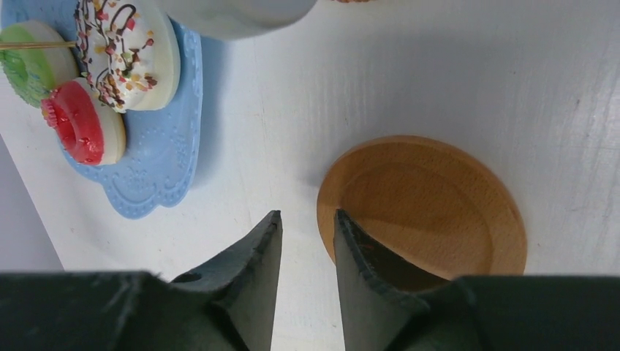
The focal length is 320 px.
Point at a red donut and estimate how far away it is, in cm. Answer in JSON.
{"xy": [85, 122], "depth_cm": 22.4}
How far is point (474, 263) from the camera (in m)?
0.126
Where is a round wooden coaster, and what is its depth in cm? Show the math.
Pixel: (429, 202)
Edges: (320, 188), (522, 223)
Span in the image = √((522 - 320)² + (223 - 188)²) = 205 px
True span ≈ 8.6 cm
Distance = focal length · true span / span in the image = 320 · 8.6 / 205 = 13.4 cm
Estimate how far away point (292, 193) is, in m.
0.176
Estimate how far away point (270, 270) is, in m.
0.112
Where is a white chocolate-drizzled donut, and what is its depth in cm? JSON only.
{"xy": [128, 45], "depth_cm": 15.6}
